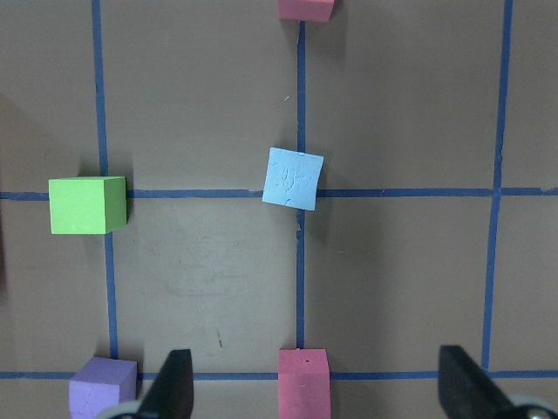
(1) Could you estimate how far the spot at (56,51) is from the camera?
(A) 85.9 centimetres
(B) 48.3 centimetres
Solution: B
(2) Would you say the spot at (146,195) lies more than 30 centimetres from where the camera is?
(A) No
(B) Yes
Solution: B
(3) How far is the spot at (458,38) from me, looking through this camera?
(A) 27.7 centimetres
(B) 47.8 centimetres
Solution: B
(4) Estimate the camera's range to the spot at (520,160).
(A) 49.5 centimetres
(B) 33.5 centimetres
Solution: A
